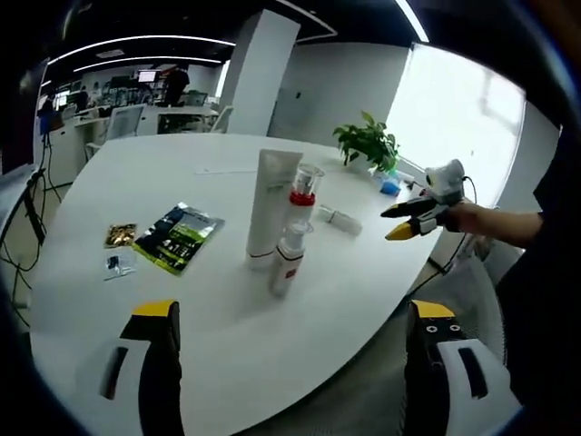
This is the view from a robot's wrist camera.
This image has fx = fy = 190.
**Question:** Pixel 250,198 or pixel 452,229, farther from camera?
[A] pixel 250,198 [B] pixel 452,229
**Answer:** A

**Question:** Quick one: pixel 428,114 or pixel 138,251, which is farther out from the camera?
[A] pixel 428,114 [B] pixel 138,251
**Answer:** A

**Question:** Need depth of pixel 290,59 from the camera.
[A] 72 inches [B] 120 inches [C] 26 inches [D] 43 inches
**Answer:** B

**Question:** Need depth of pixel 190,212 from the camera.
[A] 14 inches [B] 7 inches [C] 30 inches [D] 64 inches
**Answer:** A

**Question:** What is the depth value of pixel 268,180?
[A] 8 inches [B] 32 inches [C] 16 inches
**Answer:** A

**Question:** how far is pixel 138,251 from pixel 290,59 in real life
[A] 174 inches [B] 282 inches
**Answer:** A

